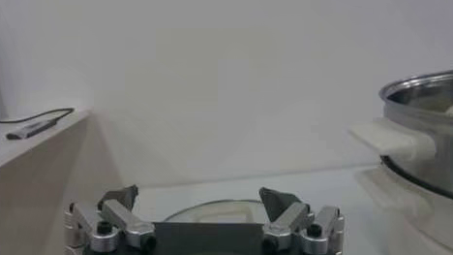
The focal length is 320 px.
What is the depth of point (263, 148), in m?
0.695
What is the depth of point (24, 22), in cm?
68.9
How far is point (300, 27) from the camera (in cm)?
63.9
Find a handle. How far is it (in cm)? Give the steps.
Position in the image: (396, 141)
Opposite edges: (355, 126), (434, 156)
Span in the image = √((434 - 355)² + (156 - 126)²) = 85 px
Actual span ≈ 8.0 cm
Distance from the camera = focal length · actual span / span in the image = 320 · 8.0 / 85 = 30.1 cm
